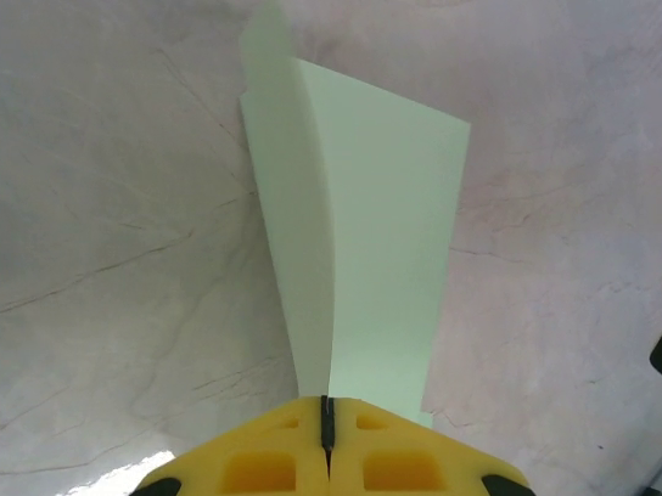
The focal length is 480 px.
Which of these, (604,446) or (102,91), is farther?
(604,446)

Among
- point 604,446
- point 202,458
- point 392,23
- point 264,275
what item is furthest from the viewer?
point 604,446

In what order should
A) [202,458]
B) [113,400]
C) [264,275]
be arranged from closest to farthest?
[202,458]
[113,400]
[264,275]

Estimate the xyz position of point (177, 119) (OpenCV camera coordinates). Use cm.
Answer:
(-4.9, -4.1, 15.2)

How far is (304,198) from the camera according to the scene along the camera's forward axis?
11.9 centimetres

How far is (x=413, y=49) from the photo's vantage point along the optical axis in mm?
221

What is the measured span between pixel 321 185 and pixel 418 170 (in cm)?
3.4

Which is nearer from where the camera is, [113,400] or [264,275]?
[113,400]

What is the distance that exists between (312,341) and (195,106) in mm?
87

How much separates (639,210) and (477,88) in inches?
9.22

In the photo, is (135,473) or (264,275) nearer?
(135,473)

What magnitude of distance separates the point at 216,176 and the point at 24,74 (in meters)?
0.060

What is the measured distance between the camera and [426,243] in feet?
0.458

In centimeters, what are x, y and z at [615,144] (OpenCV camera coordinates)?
(21.7, -7.9, 36.3)

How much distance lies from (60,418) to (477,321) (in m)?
0.198

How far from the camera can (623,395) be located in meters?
0.381

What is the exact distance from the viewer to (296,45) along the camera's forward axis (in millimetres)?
180

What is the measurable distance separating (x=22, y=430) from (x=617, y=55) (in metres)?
0.432

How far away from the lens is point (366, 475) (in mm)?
67

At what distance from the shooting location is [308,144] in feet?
0.367

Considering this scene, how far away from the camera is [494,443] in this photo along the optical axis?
26.8cm

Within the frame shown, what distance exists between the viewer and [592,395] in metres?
0.345

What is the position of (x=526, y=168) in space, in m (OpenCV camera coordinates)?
(0.116, -0.047, 0.284)
